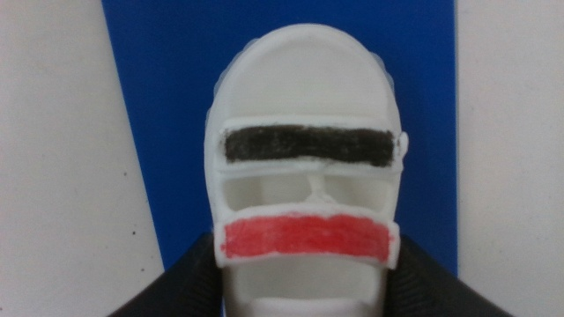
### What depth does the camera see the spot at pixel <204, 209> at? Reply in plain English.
About 13.8 cm from the camera.

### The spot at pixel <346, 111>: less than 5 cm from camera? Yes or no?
no

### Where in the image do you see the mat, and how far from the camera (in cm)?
<158, 105>, 13.0 cm

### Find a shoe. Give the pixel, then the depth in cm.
<305, 168>, 10.8 cm

